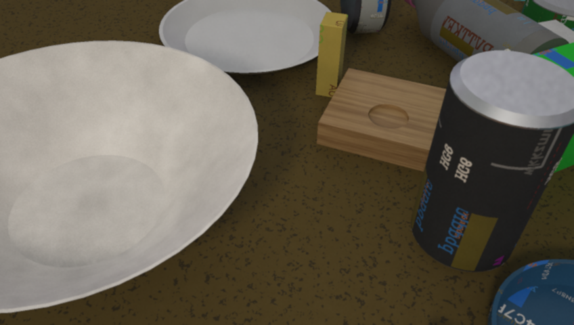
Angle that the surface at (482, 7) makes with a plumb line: 69°
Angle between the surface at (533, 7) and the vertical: 0°
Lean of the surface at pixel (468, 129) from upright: 0°
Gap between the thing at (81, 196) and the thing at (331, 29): 9.6 cm
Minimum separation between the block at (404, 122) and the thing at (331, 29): 0.4 cm
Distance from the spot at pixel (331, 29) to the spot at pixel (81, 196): 22.7 cm
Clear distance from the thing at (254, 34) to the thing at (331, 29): 1.4 cm
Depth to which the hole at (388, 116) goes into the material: 0.4 cm
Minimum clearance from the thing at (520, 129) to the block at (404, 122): 2.5 cm
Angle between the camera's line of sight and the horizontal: 43°
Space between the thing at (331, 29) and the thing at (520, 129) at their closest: 13.6 cm
